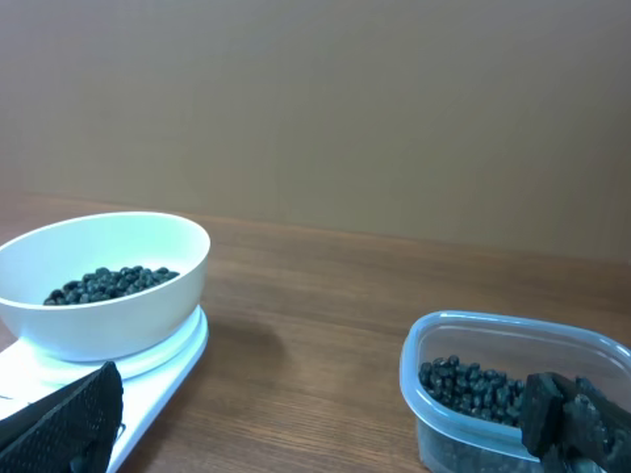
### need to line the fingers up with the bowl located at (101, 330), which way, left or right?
Going by the photo, left.

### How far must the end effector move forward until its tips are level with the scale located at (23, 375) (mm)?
Around 175 mm forward.

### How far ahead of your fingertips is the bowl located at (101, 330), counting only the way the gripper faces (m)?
0.161 m or so.

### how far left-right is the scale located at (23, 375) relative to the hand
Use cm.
That's 23.5 cm left.

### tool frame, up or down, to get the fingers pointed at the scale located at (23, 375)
Move down.

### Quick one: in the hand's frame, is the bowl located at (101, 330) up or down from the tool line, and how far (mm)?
It's 106 mm down in the gripper's frame.

